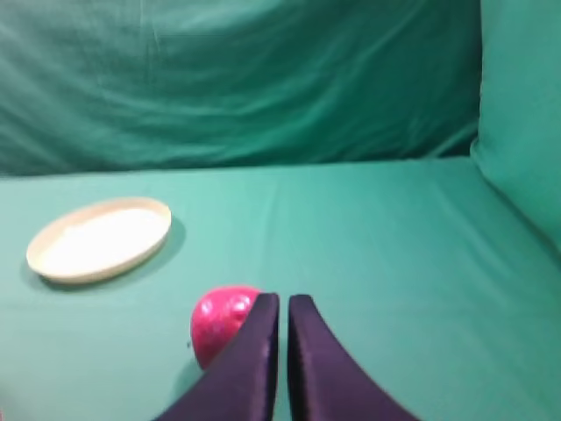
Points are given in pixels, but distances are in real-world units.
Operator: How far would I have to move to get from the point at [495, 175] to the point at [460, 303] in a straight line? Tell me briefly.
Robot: Just about 10.0 inches.
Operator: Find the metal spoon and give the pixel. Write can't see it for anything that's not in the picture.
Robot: can't see it
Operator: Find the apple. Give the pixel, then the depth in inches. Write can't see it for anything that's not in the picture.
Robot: [220, 324], 13.8 inches
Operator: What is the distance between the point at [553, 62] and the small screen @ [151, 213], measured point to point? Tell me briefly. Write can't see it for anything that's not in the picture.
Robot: can't see it
